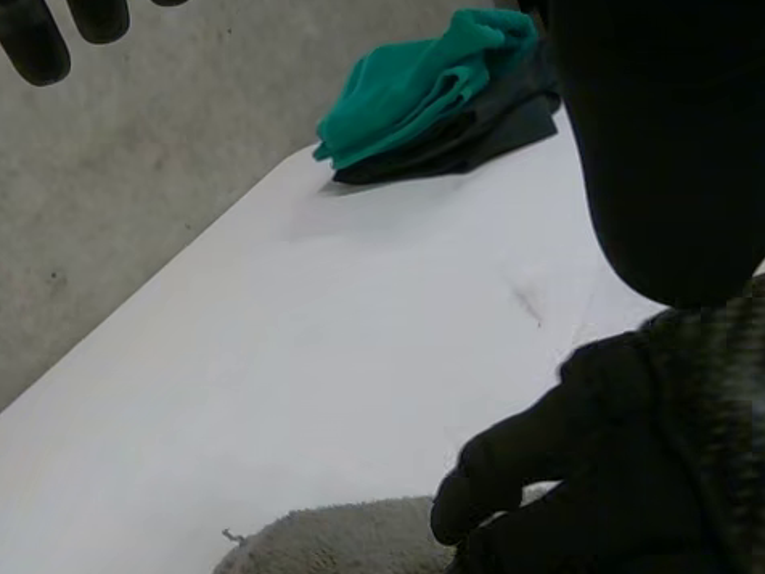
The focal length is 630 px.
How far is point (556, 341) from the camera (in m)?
0.347
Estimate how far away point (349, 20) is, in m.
1.150
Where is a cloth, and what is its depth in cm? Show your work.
Pixel: (409, 84)
Endpoints: (322, 140), (520, 14)
Apparent span = √((520 - 322)² + (140 - 14)²) = 235 px
Physical span ≈ 23.2 cm
Depth = focal length · physical span / apparent span = 630 · 23.2 / 235 = 62.2 cm
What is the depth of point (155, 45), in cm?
83.4
